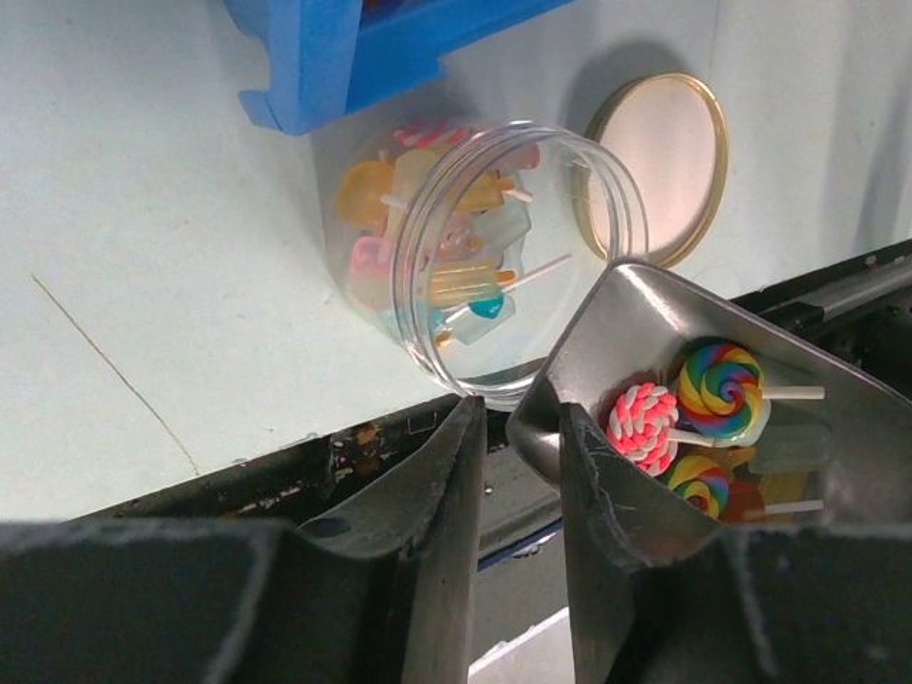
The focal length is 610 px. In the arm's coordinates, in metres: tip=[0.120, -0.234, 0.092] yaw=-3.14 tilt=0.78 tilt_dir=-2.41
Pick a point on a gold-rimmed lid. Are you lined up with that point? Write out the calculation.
Gold-rimmed lid: pixel (660, 120)
Where the gripper would land, going straight down: (437, 360)
Gap right in the picture ≈ 0.135 m
Gap up in the picture ≈ 0.061 m
Picture right, in the arm's axes = (cos(yaw), sin(yaw)) = (cos(-3.14), sin(-3.14)) = (-1.000, -0.002)
Picture up, in the arm's axes = (-sin(yaw), cos(yaw)) = (0.002, -1.000)
Move = gap right · picture right + gap up · picture up = 0.135 · (-1.000, -0.002) + 0.061 · (0.002, -1.000) = (-0.135, -0.061) m
Goal = tip + move = (0.120, -0.234) + (-0.135, -0.061) = (-0.015, -0.295) m
Distance to move = √((-0.135)² + (-0.061)²) = 0.148 m
Lined up (within 0.02 m)? 0.148 ≥ 0.02, so no
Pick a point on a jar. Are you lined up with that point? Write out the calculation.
Jar: pixel (485, 213)
Where the gripper would land, going straight down: (437, 360)
Gap right in the picture ≈ 0.040 m
Gap up in the picture ≈ 0.033 m
Picture right, in the arm's axes = (cos(yaw), sin(yaw)) = (cos(-3.14), sin(-3.14)) = (-1.000, -0.002)
Picture up, in the arm's axes = (-sin(yaw), cos(yaw)) = (0.002, -1.000)
Move = gap right · picture right + gap up · picture up = 0.040 · (-1.000, -0.002) + 0.033 · (0.002, -1.000) = (-0.040, -0.033) m
Goal = tip + move = (0.120, -0.234) + (-0.040, -0.033) = (0.080, -0.267) m
Distance to move = √((-0.040)² + (-0.033)²) = 0.052 m
Lined up (within 0.02 m)? 0.052 ≥ 0.02, so no
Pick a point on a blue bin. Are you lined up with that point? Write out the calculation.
Blue bin: pixel (349, 57)
Where the gripper would land, going straight down: (437, 360)
Gap right in the picture ≈ -0.029 m
Gap up in the picture ≈ 0.079 m
Picture right, in the arm's axes = (cos(yaw), sin(yaw)) = (cos(-3.14), sin(-3.14)) = (-1.000, -0.002)
Picture up, in the arm's axes = (-sin(yaw), cos(yaw)) = (0.002, -1.000)
Move = gap right · picture right + gap up · picture up = -0.029 · (-1.000, -0.002) + 0.079 · (0.002, -1.000) = (0.029, -0.079) m
Goal = tip + move = (0.120, -0.234) + (0.029, -0.079) = (0.149, -0.313) m
Distance to move = √(0.029² + (-0.079)²) = 0.084 m
Lined up (within 0.02 m)? 0.084 ≥ 0.02, so no
